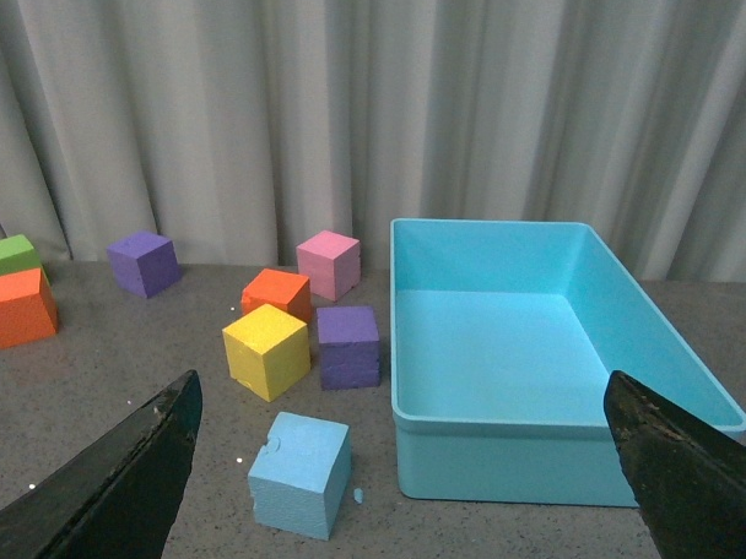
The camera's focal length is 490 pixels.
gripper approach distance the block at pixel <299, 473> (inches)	6.0
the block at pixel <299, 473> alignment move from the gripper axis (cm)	4.7 left, 22.7 down
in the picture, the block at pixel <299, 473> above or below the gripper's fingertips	below
